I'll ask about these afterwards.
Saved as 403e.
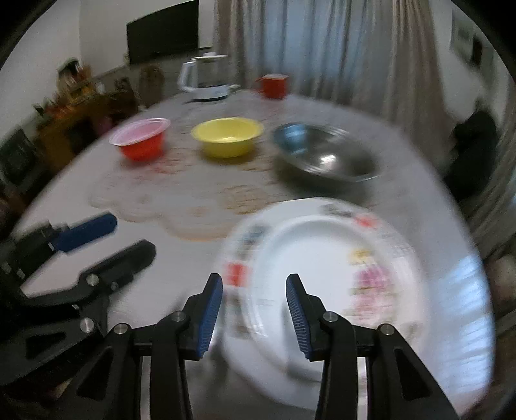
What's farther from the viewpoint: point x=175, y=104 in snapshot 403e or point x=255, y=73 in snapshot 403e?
Point x=255, y=73 in snapshot 403e.
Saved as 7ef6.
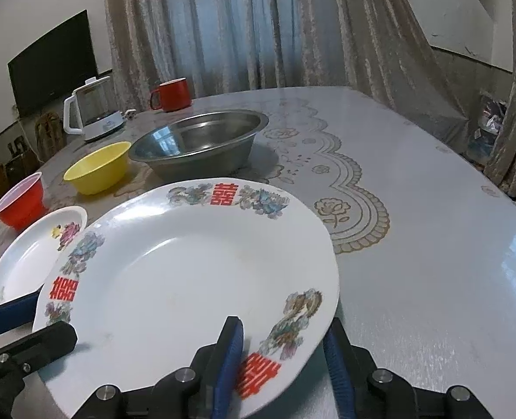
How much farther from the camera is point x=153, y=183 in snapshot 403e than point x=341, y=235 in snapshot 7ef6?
7.8 cm.
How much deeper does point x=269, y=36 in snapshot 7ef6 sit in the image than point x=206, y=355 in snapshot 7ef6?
143.4 cm.
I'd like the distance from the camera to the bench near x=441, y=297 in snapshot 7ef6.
15.0 cm.
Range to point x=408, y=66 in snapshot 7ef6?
136.9 cm.
